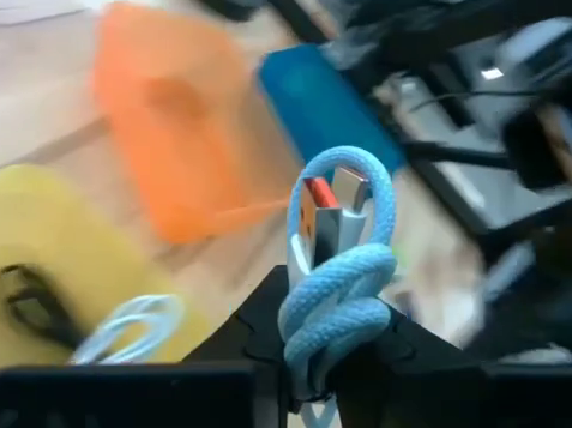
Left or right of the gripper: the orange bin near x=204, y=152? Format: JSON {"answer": "left"}
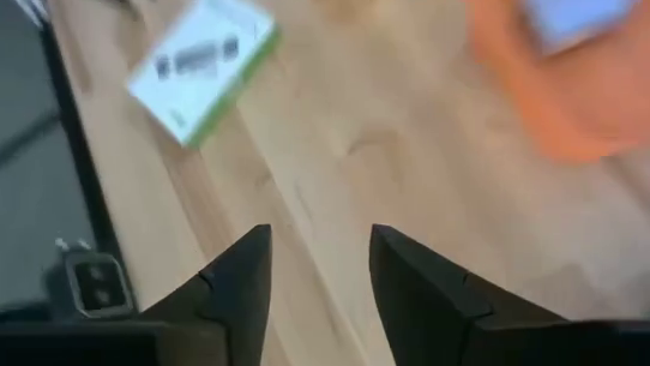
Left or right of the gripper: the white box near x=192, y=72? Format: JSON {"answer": "left"}
